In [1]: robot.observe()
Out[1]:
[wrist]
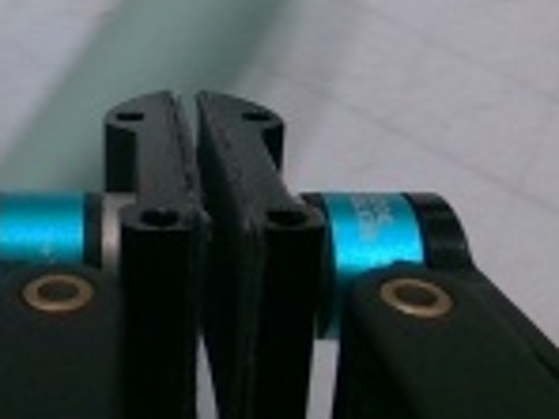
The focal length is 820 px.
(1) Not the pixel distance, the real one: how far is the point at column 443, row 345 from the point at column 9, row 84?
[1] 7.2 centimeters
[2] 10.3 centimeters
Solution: [2] 10.3 centimeters
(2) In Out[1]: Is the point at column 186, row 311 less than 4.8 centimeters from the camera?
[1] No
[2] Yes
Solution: [1] No
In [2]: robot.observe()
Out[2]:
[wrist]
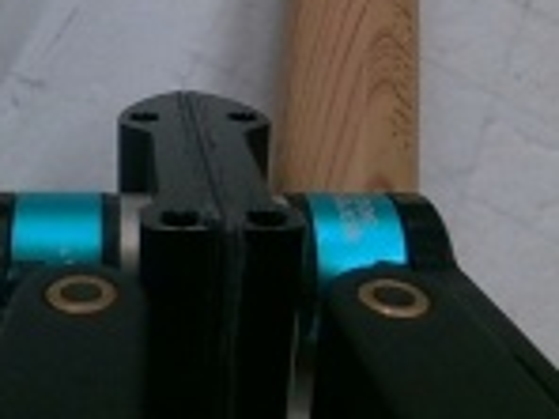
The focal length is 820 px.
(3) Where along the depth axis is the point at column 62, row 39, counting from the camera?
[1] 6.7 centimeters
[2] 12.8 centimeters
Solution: [2] 12.8 centimeters
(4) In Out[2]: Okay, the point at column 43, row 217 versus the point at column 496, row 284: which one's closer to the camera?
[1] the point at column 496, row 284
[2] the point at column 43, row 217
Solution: [2] the point at column 43, row 217
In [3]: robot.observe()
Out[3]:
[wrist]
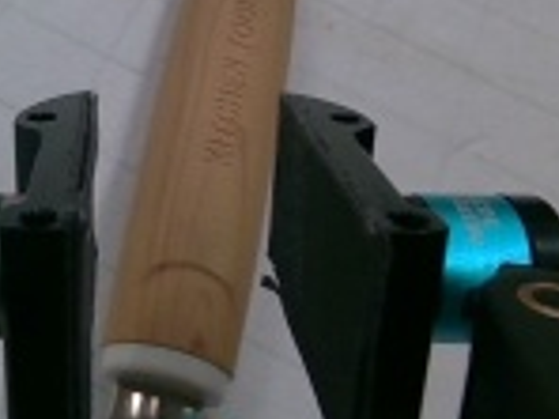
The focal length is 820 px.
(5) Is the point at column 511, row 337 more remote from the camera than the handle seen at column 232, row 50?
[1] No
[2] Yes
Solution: [1] No
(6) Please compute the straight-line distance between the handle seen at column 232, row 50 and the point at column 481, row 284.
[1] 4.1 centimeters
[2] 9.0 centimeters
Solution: [2] 9.0 centimeters
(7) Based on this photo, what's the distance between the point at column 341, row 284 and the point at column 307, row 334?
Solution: 1.1 centimeters
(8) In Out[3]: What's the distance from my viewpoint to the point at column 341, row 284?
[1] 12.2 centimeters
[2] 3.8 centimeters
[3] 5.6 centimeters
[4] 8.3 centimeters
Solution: [4] 8.3 centimeters
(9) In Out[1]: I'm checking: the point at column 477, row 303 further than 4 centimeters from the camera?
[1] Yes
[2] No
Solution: [1] Yes
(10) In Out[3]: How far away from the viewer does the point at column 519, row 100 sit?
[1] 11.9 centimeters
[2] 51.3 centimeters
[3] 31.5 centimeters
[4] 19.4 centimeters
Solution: [4] 19.4 centimeters
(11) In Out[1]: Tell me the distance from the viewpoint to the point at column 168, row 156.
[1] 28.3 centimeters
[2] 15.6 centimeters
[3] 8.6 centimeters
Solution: [3] 8.6 centimeters
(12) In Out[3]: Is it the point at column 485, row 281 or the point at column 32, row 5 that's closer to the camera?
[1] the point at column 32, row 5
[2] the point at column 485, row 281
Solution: [2] the point at column 485, row 281
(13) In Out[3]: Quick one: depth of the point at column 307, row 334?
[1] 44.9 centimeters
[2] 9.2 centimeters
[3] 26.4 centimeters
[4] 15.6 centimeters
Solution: [2] 9.2 centimeters
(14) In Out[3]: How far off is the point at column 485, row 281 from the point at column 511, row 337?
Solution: 0.9 centimeters
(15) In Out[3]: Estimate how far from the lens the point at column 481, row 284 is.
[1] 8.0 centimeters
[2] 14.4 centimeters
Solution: [1] 8.0 centimeters
